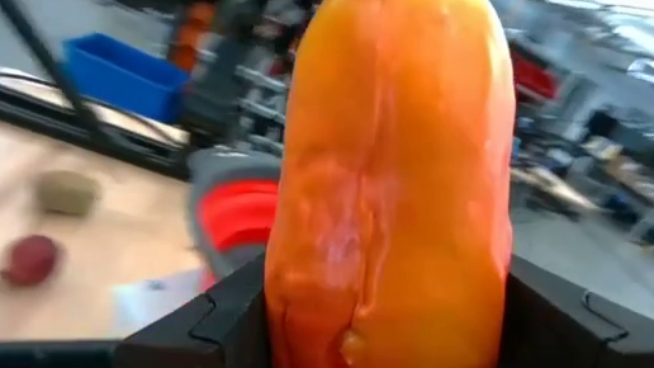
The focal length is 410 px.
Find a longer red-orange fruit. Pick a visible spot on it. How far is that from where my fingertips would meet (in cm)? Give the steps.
Where the fingertips would meet: at (377, 256), depth: about 10.9 cm
Longer red-orange fruit: at (388, 263), depth: about 7.2 cm
Forward = object depth - fingertip depth = 7.2 - 10.9 = -3.7 cm
Right of the fingertips: about -0.2 cm
Down from the fingertips: about -0.5 cm
Distance = sqrt(forward^2 + right^2 + down^2) = sqrt((-3.7)^2 + (-0.2)^2 + (-0.5)^2) = 3.7 cm
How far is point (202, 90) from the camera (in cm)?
62.8
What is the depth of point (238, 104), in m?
0.653
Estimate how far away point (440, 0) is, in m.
0.073
